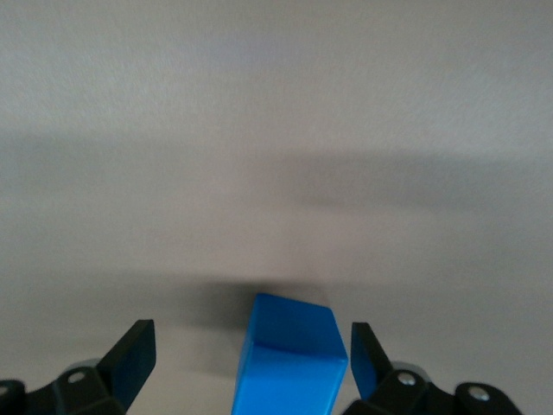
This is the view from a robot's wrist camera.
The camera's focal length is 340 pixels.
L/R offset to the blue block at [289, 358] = Right: 0.6 inches
